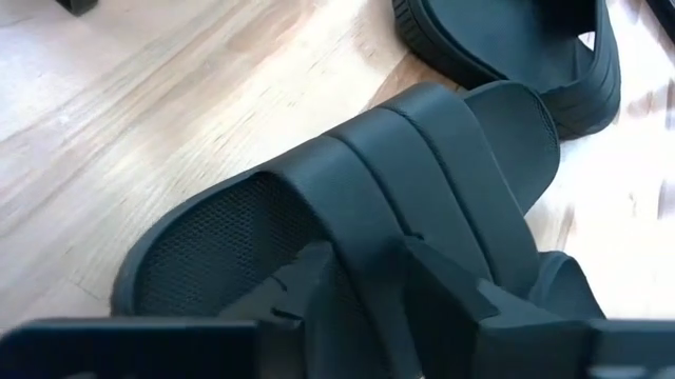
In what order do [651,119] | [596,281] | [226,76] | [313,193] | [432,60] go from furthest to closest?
[651,119] → [596,281] → [432,60] → [226,76] → [313,193]

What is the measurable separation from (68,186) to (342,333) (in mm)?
118

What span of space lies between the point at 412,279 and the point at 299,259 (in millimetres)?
30

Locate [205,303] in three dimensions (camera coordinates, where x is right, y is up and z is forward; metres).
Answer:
(-0.042, -0.035, 0.106)

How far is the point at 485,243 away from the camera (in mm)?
130

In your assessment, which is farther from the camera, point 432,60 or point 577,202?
point 577,202

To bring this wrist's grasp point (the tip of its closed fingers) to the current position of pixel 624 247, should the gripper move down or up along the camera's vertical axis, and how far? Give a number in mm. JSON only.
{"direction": "down", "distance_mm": 32}

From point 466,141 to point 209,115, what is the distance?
11.9 centimetres

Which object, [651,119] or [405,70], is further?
[651,119]

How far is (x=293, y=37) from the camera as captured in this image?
198 millimetres

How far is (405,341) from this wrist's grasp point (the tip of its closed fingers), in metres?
0.031

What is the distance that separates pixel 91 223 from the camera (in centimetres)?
13.1

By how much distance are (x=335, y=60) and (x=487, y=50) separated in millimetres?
101

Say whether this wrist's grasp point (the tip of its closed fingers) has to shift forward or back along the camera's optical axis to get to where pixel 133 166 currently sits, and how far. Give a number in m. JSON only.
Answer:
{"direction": "forward", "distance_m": 0.035}

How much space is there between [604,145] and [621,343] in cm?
38.4

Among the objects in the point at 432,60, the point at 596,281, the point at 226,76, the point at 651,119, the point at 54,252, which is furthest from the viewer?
the point at 651,119

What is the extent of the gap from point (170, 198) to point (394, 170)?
9.7 cm

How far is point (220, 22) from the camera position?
0.178m

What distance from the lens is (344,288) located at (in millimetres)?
104

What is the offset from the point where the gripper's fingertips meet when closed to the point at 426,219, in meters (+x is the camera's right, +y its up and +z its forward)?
(0.020, 0.010, 0.008)

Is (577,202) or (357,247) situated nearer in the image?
(357,247)

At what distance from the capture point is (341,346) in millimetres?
106

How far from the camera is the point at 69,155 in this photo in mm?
133

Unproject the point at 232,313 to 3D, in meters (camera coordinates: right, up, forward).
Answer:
(-0.019, -0.021, 0.060)

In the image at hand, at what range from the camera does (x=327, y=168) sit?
4.20 inches

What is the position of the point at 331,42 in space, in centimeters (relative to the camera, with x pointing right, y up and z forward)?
(-0.5, 9.2, 20.9)

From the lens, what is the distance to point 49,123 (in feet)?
0.433
